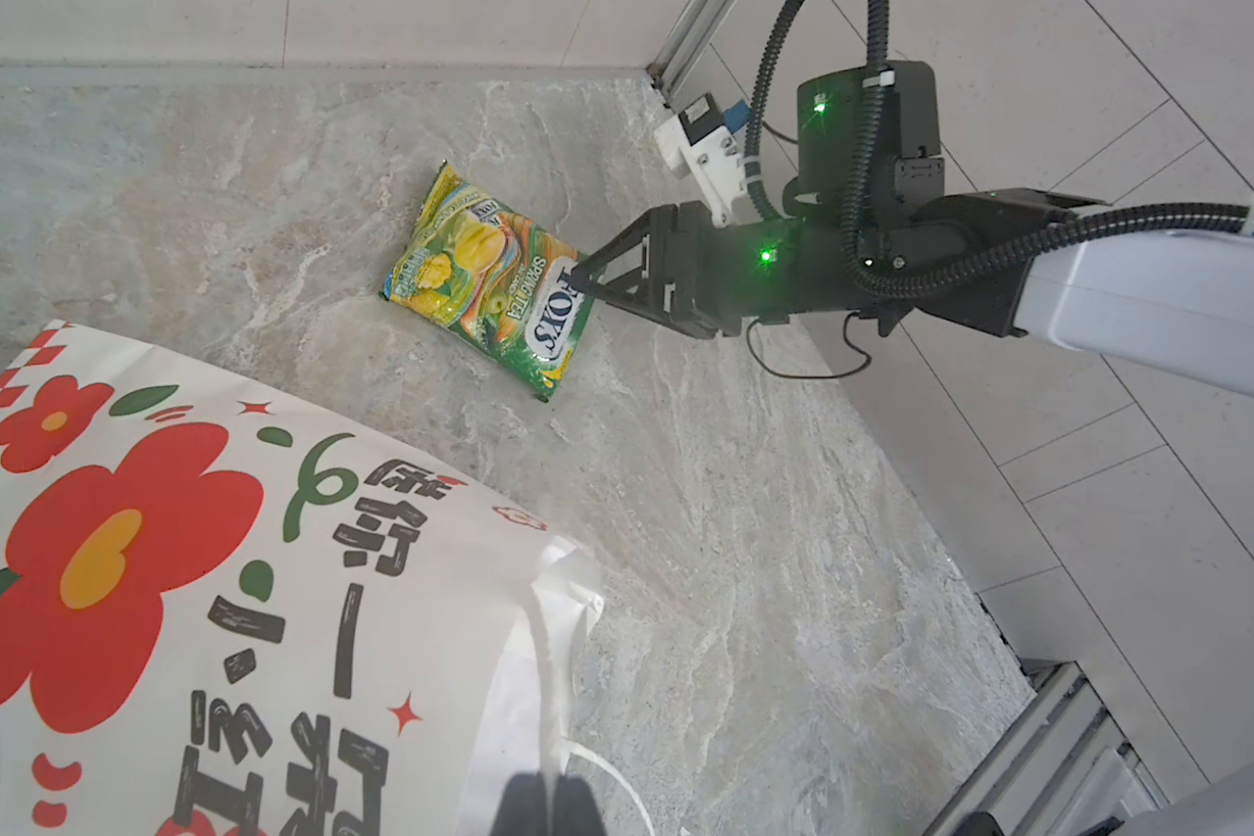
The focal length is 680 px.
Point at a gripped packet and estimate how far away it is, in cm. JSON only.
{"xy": [484, 271], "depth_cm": 52.6}
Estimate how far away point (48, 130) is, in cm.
45.6
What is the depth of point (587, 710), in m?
0.43
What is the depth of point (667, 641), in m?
0.48
